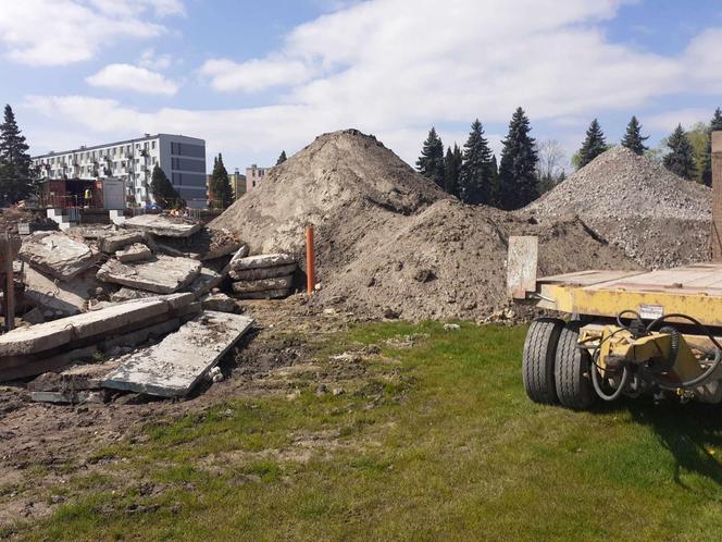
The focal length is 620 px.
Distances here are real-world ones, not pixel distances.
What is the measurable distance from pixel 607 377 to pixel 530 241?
5.26 feet

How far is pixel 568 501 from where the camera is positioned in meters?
4.04

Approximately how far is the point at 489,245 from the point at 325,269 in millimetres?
3891

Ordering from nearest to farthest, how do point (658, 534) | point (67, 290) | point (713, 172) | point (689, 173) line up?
point (658, 534)
point (713, 172)
point (67, 290)
point (689, 173)

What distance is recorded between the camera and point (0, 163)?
61.6 metres

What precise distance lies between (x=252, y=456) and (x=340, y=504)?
1136mm

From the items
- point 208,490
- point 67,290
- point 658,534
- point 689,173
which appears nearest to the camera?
point 658,534

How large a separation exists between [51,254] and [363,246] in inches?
261

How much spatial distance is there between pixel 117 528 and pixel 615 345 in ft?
11.1

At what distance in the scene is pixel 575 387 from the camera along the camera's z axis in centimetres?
515

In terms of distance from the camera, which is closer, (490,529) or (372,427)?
(490,529)

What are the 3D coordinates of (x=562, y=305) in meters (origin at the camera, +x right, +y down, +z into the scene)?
(1.66, 0.28, 5.11)

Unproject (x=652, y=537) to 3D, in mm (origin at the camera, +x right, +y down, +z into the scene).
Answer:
(1697, 1546, 3615)

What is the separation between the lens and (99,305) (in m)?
10.5

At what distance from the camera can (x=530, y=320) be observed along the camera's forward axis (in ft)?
33.3

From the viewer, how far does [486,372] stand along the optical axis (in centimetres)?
725

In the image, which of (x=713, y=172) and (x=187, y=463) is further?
(x=713, y=172)

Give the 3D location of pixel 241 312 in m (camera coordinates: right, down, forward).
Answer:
(-2.25, 0.79, 11.75)

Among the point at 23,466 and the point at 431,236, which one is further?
the point at 431,236

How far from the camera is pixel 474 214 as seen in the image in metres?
13.7

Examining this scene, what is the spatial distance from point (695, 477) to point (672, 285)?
142cm

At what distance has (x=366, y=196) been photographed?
16.5 m

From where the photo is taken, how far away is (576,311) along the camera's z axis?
16.1ft
